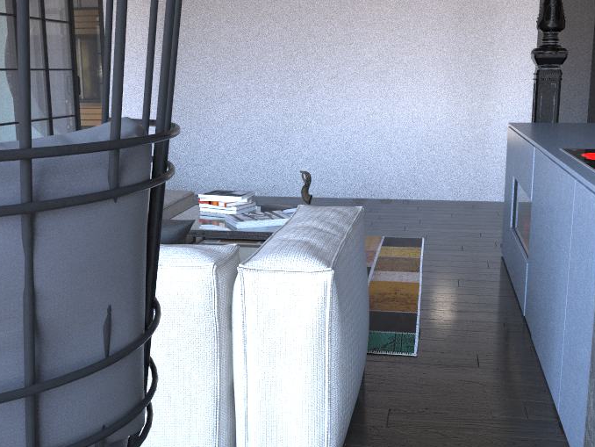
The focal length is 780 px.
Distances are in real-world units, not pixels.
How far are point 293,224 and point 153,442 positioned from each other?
2.85ft

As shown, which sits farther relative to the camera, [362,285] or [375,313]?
[375,313]

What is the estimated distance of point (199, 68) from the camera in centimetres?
732

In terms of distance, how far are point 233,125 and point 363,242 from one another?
4.66 m

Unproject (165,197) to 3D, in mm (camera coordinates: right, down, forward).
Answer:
(-867, -172, 5096)

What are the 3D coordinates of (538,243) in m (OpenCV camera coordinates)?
(1.02, 0.09, 3.31)

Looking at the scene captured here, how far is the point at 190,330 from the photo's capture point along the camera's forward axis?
217cm

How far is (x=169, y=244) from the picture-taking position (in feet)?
7.72

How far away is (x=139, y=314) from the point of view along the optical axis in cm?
101

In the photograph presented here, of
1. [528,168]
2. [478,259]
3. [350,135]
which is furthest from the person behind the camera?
[350,135]

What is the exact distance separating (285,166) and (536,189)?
4.08 m

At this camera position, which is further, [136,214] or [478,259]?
[478,259]

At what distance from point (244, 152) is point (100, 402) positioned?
6.49 metres

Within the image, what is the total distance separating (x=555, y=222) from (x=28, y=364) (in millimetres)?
2377

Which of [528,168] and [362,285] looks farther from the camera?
[528,168]

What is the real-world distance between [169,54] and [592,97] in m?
12.1

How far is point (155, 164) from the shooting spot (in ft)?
3.34

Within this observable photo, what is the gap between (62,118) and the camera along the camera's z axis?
6297 millimetres

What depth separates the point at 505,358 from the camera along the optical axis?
126 inches

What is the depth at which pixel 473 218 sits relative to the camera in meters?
6.28

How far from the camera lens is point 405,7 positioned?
6899mm

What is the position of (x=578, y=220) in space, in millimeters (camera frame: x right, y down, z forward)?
(867, -8, 2417)

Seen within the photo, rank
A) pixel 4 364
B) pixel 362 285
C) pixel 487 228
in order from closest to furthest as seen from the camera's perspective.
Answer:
1. pixel 4 364
2. pixel 362 285
3. pixel 487 228
